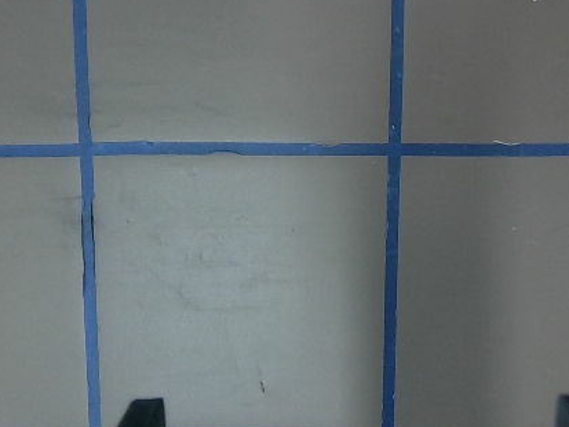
Q1. What's the depth of the spot at (24, 371) in this frame?
A1. About 537 mm.

Q2. What depth does the camera see the spot at (57, 123) at?
A2. About 501 mm.

Q3. Let me know the depth of the spot at (11, 163).
A3. About 508 mm.

